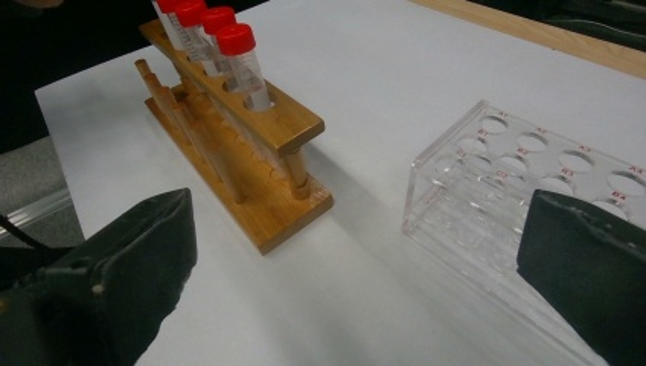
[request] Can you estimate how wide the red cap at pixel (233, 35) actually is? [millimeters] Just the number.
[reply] 19
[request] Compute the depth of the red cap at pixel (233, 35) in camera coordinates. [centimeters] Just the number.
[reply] 18.0
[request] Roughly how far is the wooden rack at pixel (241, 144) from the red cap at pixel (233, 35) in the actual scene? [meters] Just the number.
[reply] 0.129
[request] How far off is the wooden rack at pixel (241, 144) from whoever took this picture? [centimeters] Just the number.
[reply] 29.8
